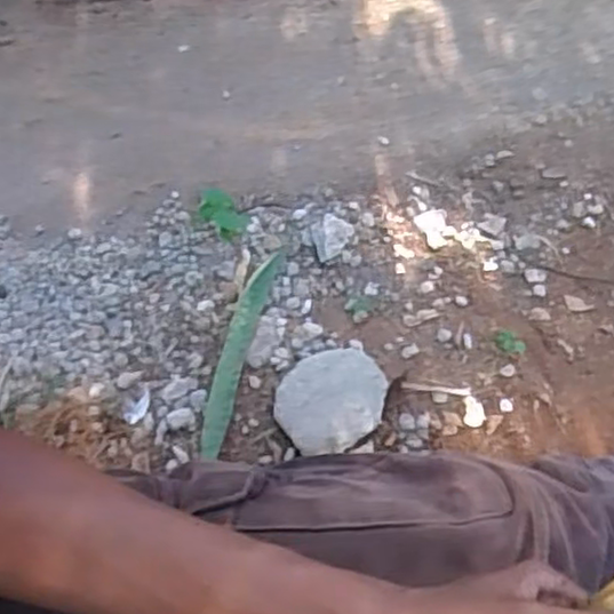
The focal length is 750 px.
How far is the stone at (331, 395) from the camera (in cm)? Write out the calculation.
Edge pixels: (273, 401), (386, 401)
Actual span ≈ 10.7 cm
Apparent span = 386 - 273 = 113 px
Distance from the camera = focal length × actual span / apparent span = 750 × 10.7 / 113 = 71.0 cm
